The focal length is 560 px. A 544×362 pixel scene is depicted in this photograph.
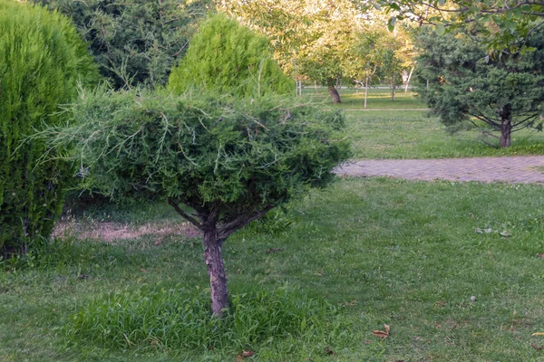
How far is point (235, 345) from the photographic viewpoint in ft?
12.6

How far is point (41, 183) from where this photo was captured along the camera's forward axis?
5.23m

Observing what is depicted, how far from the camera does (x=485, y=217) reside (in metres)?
7.28

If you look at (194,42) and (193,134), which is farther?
(194,42)

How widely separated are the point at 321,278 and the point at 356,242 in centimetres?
123

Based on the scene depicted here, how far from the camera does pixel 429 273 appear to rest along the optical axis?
5434mm

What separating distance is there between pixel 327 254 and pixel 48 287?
2.82 meters

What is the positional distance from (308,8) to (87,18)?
45.4 feet

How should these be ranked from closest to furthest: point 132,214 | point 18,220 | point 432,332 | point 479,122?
point 432,332
point 18,220
point 132,214
point 479,122

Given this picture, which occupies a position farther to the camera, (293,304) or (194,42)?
(194,42)

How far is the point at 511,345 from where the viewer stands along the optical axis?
3902 millimetres

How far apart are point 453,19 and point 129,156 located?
4.30m

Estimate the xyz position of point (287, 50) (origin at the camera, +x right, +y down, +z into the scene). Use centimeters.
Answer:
(28, -229, 971)

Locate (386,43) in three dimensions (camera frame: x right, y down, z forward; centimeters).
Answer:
(787, -943, 3819)

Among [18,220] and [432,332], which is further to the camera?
[18,220]

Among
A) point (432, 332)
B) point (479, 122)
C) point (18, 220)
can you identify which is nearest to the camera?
point (432, 332)

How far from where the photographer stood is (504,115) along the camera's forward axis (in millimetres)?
13117

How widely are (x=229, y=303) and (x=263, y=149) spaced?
147cm

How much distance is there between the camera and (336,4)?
105ft

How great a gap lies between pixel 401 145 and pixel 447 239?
29.1 ft

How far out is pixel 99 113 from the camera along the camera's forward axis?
3.46m

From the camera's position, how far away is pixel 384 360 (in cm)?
368

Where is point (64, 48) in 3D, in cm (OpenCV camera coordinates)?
(-206, -132, 553)
